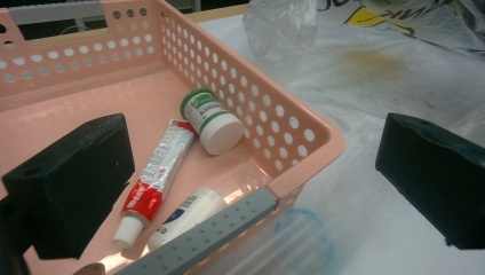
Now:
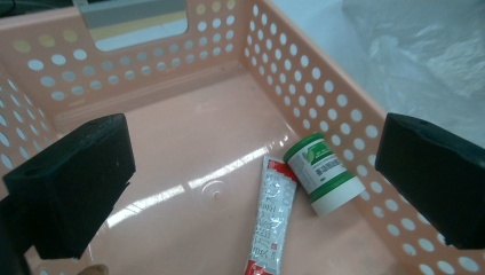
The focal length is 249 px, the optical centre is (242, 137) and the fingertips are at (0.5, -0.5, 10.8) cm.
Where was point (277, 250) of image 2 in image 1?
[164, 172]
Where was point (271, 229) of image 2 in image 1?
[162, 160]
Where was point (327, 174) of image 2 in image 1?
[207, 113]
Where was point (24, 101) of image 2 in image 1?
out of view
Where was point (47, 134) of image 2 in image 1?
out of view
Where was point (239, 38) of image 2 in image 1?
[157, 41]
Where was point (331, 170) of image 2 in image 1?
[210, 110]
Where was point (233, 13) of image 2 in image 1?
[147, 19]
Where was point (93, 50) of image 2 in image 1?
[21, 43]
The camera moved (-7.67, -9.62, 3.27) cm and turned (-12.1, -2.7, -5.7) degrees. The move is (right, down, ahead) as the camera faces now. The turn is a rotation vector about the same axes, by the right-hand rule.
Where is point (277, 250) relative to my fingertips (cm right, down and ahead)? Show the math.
In image 1: (164, 172)
Lens distortion: small
Corrected for the turn = (164, 172) rotated by (12.1, 2.7, 5.7) degrees = (177, 112)
Parallax in y = 112 - 250 = -138 px
Pixels from centre = 112 - 137 = -25 px
Depth = (focal length * move down - pixels from centre * move ahead) / parallax = (249 * (-9.62) - (-25) * 3.27) / (-138) = (-2395.38 - (-81.75)) / (-138) = -2313.63 / (-138) = 16.8 cm
Right of the camera = (x - centre x) * depth / focal length = (277 - 242) * 16.8 / 249 = 2.4 cm
Down from the camera = (y - centre y) * depth / focal length = (250 - 137) * 16.8 / 249 = 7.6 cm
From the fingertips = (right, down, depth) - fingertips = (2.4, 7.6, 16.8) - (0.5, -0.5, 10.8) = (1.9, 8.1, 6.0) cm
If I closed now, would that point be between the fingertips? no
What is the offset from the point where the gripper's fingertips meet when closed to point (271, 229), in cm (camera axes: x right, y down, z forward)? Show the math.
In image 1: (162, 160)
Lens distortion: small
Corrected for the turn = (162, 160) rotated by (12.1, 2.7, 5.7) degrees = (175, 100)
Parallax in y = 100 - 229 = -129 px
Pixels from centre = 100 - 137 = -37 px
Depth = (focal length * move down - pixels from centre * move ahead) / parallax = (249 * (-9.62) - (-37) * 3.27) / (-129) = (-2395.38 - (-120.99)) / (-129) = -2274.39 / (-129) = 17.6 cm
Right of the camera = (x - centre x) * depth / focal length = (271 - 242) * 17.6 / 249 = 2.0 cm
Down from the camera = (y - centre y) * depth / focal length = (229 - 137) * 17.6 / 249 = 6.5 cm
From the fingertips = (right, down, depth) - fingertips = (2.0, 6.5, 17.6) - (0.5, -0.5, 10.8) = (1.5, 7.0, 6.8) cm
If I closed now, would that point be between the fingertips? no
